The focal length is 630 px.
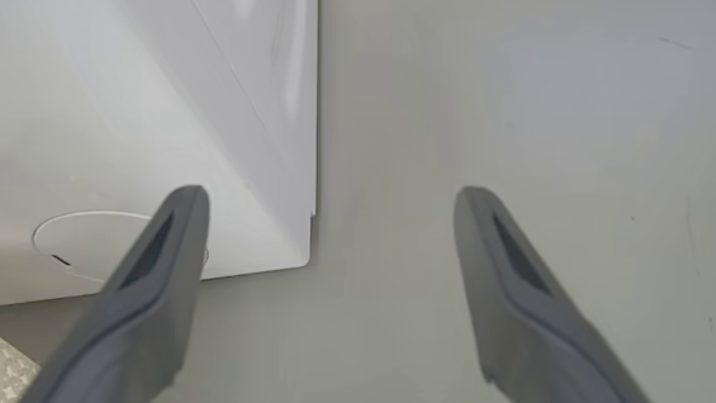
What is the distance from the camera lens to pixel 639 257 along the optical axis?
1.264ft

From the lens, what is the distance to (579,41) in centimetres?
46.9

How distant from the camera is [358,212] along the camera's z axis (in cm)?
45.0

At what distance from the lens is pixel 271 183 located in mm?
359

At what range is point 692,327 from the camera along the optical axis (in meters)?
0.36

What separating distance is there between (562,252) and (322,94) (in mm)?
224

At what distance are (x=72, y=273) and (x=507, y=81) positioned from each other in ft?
1.11

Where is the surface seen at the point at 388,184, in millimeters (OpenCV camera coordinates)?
(22, -13, 453)

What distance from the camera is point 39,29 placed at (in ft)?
0.73

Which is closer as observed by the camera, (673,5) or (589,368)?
(589,368)

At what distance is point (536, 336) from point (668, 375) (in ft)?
1.04

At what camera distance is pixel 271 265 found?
40.9cm

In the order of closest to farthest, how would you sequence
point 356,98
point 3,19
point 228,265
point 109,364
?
point 109,364
point 3,19
point 228,265
point 356,98

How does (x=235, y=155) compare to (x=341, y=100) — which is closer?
(x=235, y=155)

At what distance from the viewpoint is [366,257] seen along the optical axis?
432mm

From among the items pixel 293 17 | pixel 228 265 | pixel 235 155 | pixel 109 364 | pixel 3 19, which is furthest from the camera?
pixel 293 17

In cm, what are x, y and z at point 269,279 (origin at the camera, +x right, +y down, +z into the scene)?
(-6.1, 5.3, 44.2)

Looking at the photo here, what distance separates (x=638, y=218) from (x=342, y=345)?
0.648 ft

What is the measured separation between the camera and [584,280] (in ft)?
1.27

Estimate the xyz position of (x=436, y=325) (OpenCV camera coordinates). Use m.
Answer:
(0.048, 0.074, 0.399)

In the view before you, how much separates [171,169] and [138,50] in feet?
0.28

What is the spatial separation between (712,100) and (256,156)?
0.995 ft

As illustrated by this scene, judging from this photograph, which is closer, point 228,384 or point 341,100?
point 228,384
